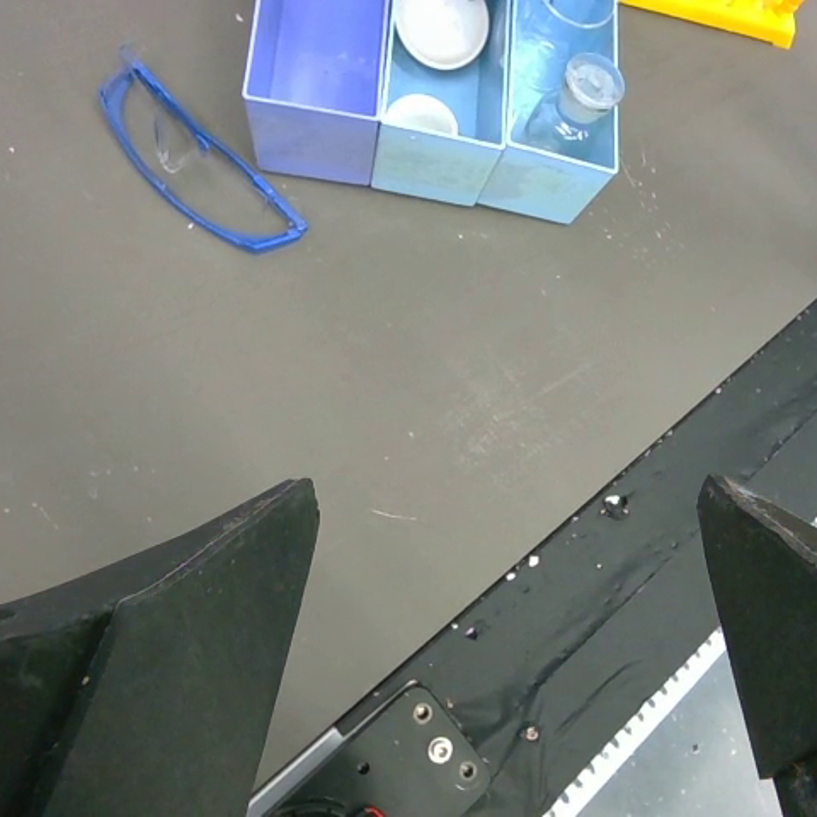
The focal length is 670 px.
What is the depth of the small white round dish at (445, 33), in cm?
48.0
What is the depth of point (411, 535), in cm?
39.3
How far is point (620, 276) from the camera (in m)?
0.479
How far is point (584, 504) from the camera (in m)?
0.428
